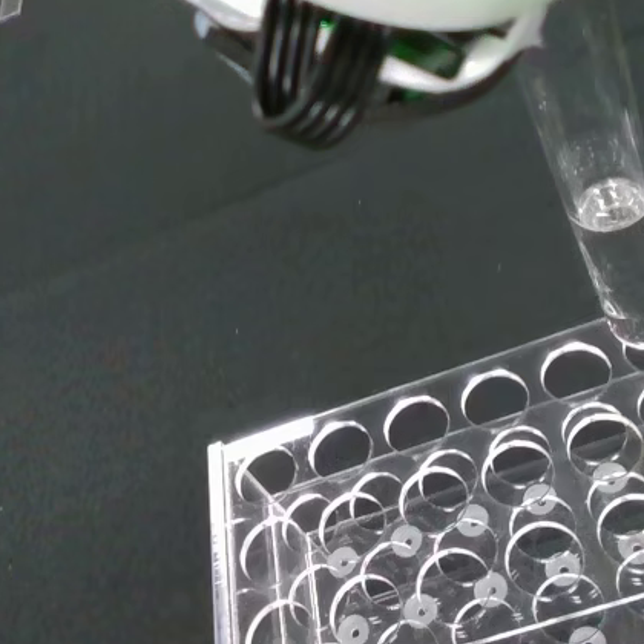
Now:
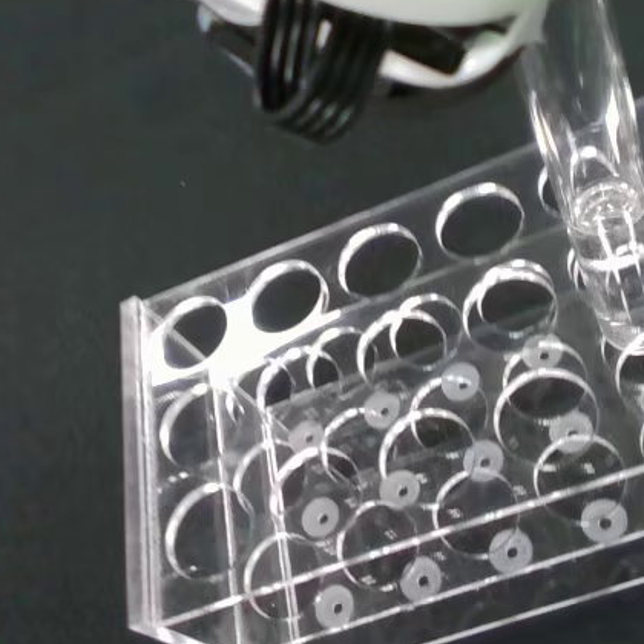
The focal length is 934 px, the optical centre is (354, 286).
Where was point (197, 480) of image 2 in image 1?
[264, 596]
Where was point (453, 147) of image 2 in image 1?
[466, 319]
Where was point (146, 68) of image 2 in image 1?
[205, 230]
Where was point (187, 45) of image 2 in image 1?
[241, 213]
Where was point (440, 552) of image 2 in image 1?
out of view
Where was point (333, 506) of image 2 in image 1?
[363, 622]
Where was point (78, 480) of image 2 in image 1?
[140, 590]
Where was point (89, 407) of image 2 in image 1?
[150, 525]
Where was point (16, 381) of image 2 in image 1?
[85, 499]
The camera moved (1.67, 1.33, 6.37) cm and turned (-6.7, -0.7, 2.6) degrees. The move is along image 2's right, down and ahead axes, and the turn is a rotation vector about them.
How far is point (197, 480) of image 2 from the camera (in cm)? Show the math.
Match in image 1: (264, 596)
Lens distortion: small
Corrected for the turn = (264, 596) rotated by (6.7, 0.7, -2.6) degrees = (289, 482)
Shift in x = 289 - 197 = 92 px
Pixels from centre = 289 - 354 = -65 px
Depth = (focal length * move right - pixels from centre * move ahead) / shift = (934 * 1.67 - (-65) * 6.37) / 92 = (1559.78 - (-414.05)) / 92 = 1973.83 / 92 = 21.5 cm
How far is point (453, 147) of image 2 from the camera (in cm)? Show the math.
Match in image 1: (466, 319)
Lens distortion: small
Corrected for the turn = (466, 319) rotated by (6.7, 0.7, -2.6) degrees = (477, 204)
Shift in y = 204 - 147 = 57 px
Pixels from centre = 204 - 286 = -82 px
Depth = (focal length * move down - pixels from centre * move ahead) / shift = (934 * 1.33 - (-82) * 6.37) / 57 = (1242.22 - (-522.34)) / 57 = 1764.56 / 57 = 31.0 cm
